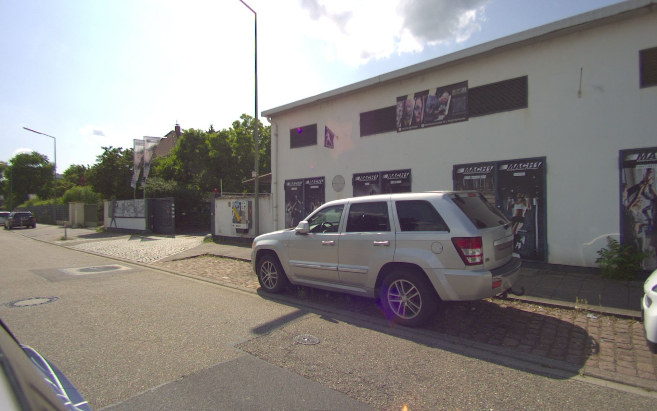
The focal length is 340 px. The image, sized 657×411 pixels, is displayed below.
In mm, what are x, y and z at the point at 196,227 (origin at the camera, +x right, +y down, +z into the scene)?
(-8119, 1446, 21846)

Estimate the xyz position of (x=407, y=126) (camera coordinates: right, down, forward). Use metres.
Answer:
(2.14, -1.92, 8.70)

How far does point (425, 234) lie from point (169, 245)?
1273 cm

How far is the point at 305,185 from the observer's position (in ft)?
36.5

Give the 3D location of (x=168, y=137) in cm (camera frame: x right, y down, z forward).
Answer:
(-1984, -829, 4361)

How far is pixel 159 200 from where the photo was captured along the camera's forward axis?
19077 millimetres

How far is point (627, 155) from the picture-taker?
230 inches

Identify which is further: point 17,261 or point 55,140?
point 55,140

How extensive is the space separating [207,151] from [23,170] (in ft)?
180

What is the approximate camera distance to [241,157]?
2237 centimetres

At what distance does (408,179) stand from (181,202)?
631 inches

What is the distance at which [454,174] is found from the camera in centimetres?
790

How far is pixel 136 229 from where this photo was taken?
67.0ft

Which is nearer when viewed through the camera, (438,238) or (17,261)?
(438,238)

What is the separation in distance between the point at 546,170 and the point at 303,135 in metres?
6.93

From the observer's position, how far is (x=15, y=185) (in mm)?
56760

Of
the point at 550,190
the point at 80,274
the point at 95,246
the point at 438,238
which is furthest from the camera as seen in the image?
the point at 95,246

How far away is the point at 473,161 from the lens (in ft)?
25.1

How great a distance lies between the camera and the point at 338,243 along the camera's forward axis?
506 centimetres

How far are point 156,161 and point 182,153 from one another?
3.53 meters

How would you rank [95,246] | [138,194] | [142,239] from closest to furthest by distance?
1. [95,246]
2. [142,239]
3. [138,194]

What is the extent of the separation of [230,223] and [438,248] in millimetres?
11057

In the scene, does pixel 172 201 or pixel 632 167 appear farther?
pixel 172 201
